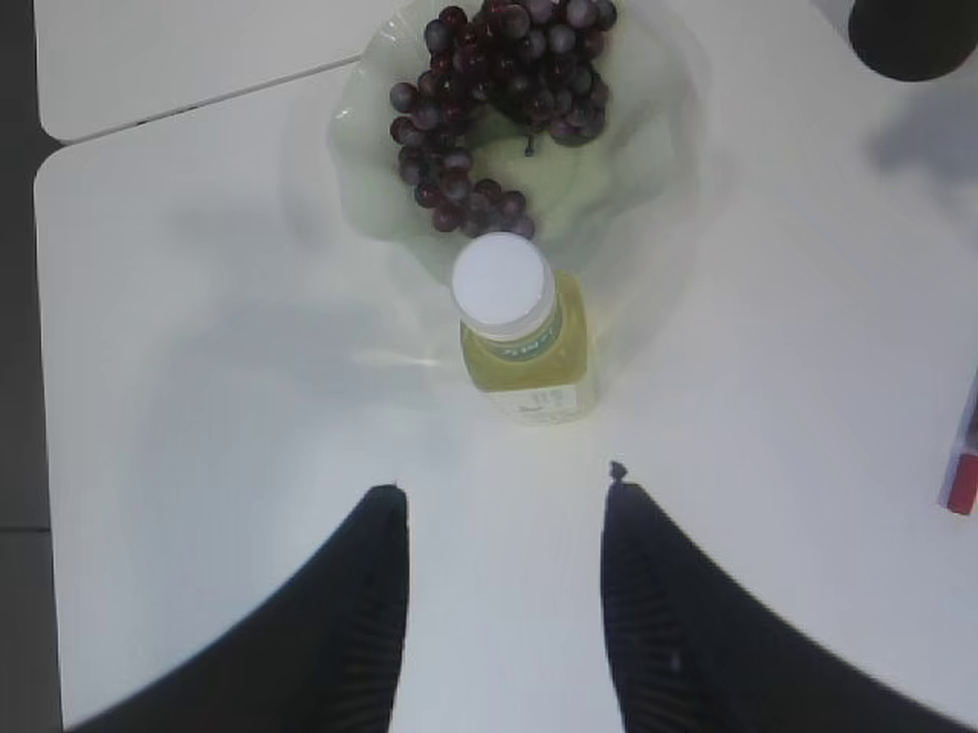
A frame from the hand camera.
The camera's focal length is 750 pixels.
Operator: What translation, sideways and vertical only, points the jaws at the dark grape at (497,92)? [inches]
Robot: 0.0 inches left / 1.9 inches up
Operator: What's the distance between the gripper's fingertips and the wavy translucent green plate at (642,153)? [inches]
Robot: 15.4 inches
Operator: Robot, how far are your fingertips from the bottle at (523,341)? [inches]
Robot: 7.5 inches
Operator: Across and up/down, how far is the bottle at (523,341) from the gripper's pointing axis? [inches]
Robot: 0.4 inches right / 1.5 inches down
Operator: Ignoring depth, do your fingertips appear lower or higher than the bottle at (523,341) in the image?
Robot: lower
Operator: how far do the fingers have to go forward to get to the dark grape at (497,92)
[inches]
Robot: 15.7 inches
